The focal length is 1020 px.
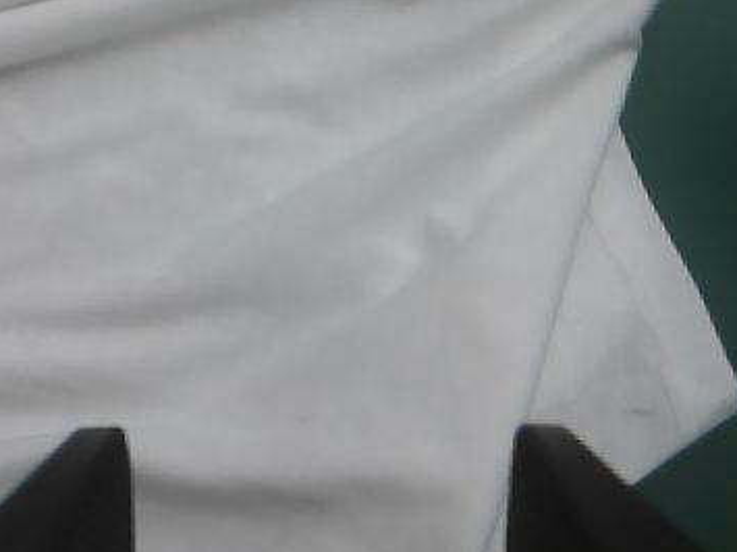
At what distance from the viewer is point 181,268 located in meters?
0.323

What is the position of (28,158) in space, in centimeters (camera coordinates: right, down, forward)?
(-10.9, -3.7, 32.2)

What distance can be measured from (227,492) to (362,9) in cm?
16.3

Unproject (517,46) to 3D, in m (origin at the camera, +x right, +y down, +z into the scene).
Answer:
(0.050, -0.077, 0.343)

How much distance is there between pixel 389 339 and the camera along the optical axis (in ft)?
1.074

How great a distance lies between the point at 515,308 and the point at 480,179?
0.043 meters

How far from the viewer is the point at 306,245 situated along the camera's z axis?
0.328 m

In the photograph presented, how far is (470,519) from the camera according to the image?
0.324 metres

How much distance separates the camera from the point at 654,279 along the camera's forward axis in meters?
0.339

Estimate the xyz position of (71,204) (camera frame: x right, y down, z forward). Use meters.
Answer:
(-0.094, -0.023, 0.321)

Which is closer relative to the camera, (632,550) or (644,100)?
(632,550)

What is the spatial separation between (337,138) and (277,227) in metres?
0.036

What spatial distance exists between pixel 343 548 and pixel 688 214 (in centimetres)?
15.5

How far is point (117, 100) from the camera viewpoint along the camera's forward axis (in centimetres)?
32.7

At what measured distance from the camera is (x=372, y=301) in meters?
0.329

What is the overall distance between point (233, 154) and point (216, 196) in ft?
0.048

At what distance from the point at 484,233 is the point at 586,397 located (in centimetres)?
6.1

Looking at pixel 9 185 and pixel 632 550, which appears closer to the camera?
pixel 632 550

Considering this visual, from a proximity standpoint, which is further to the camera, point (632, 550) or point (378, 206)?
point (378, 206)

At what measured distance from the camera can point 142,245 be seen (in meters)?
0.323

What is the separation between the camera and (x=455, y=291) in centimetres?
33.2
